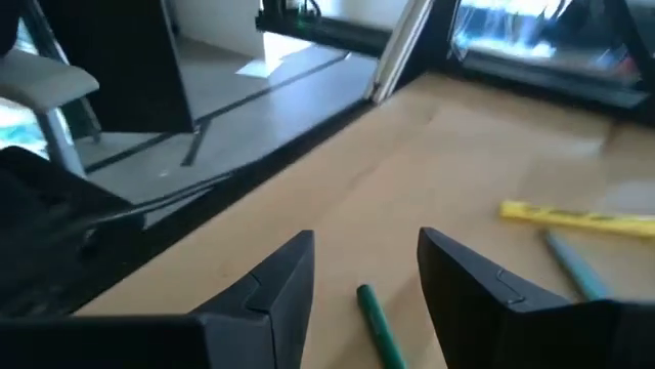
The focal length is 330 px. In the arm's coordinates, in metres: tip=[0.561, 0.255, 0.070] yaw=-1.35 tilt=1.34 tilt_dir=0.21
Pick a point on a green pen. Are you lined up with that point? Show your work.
Green pen: at (381, 327)
Spot straight below the gripper: (351, 336)
Error right in the image ≈ 0.013 m
Error up in the image ≈ 0.004 m
Image right, in the arm's axes = (cos(yaw), sin(yaw)) = (cos(-1.35), sin(-1.35)) = (0.219, -0.976)
Image up, in the arm's axes = (-sin(yaw), cos(yaw)) = (0.976, 0.219)
Move = error right × image right + error up × image up = 0.013 × (0.219, -0.976) + 0.004 × (0.976, 0.219) = (0.007, -0.012) m
Goal = tip + move = (0.561, 0.255) + (0.007, -0.012) = (0.568, 0.243) m
Distance to move = √(0.007² + (-0.012)²) = 0.014 m
Lined up (within 0.02 m)? 0.014 < 0.02, so yes
